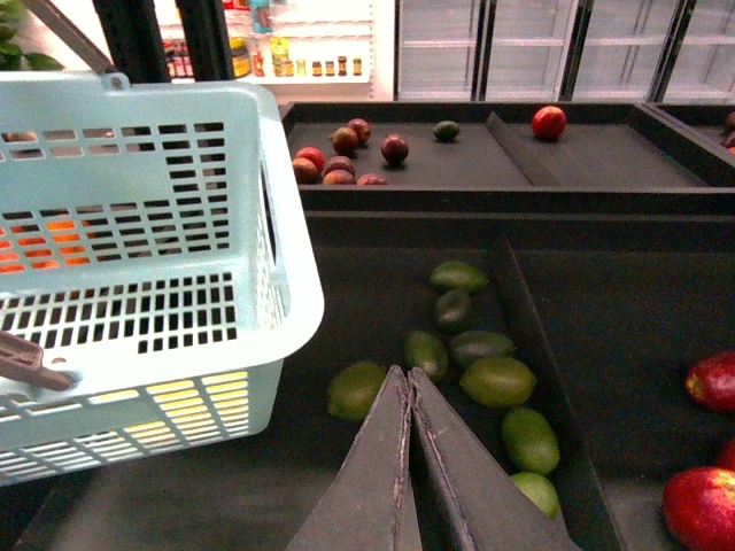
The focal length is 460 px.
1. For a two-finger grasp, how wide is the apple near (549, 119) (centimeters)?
about 9.4 cm
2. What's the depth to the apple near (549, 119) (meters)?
about 1.355 m
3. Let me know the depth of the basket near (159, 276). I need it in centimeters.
about 48.1 cm
